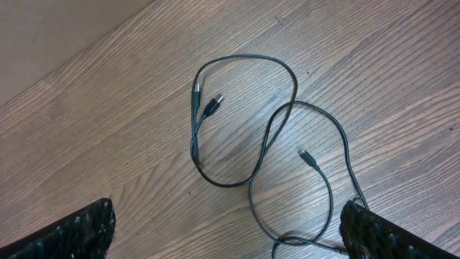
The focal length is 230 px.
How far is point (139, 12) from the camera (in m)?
0.41
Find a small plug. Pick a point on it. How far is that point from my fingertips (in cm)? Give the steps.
Where the fingertips would meet: at (228, 212), depth ≈ 9.5 cm
Small plug: at (213, 105), depth ≈ 37.6 cm
Forward = object depth - fingertip depth = 37.6 - 9.5 = 28.1 cm
Right of the fingertips ≈ -2.7 cm
Down from the fingertips ≈ -7.3 cm
Distance = √(forward² + right² + down²) = √(28.1² + (-2.7)² + (-7.3)²) = 29.2 cm
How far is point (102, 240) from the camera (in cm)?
8.7
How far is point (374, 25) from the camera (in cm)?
35.4
